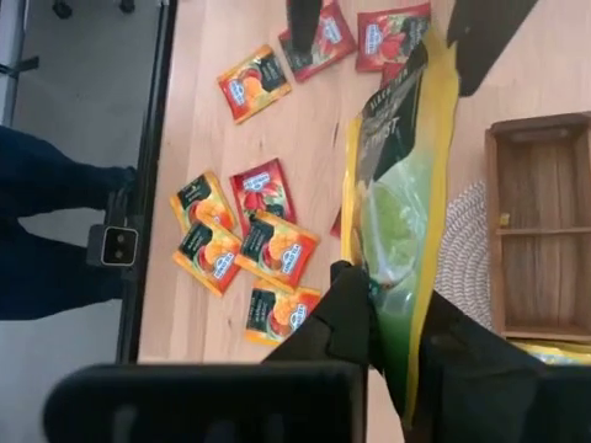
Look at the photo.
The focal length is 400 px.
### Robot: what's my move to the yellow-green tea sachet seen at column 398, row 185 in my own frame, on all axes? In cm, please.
right: 0.5 cm; up: 3.2 cm; back: 1.3 cm

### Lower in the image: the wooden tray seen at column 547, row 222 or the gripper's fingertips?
the gripper's fingertips

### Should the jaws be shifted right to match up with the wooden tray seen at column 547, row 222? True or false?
true

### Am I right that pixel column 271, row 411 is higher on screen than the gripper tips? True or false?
false

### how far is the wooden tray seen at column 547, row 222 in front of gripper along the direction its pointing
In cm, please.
21.4 cm

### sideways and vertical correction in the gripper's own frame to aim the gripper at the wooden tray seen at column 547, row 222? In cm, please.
right: 17.1 cm; down: 6.3 cm

